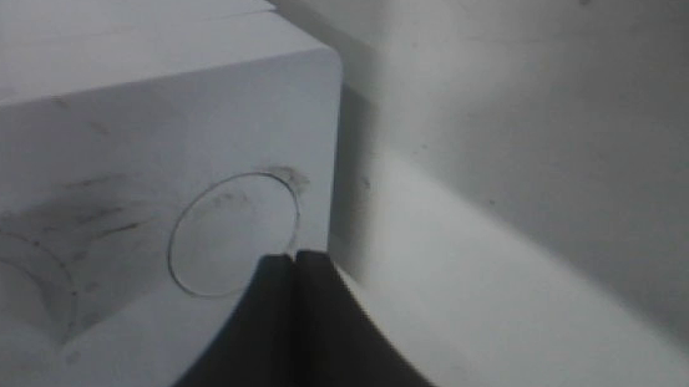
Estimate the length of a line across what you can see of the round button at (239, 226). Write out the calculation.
Actual size ≈ 3.5 cm
Opposite edges: (174, 281), (287, 187)
Apparent size = √((287 - 174)² + (281 - 187)²) = 147 px
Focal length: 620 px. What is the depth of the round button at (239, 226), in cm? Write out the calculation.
Distance = focal length · actual size / apparent size = 620 · 3.5 / 147 = 14.8 cm
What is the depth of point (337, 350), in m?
0.082
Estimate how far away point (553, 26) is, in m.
0.117
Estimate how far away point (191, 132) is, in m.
0.133
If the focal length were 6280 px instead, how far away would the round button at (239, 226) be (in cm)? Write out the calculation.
Distance = focal length · actual size / apparent size = 6280 · 3.5 / 147 = 149.5 cm
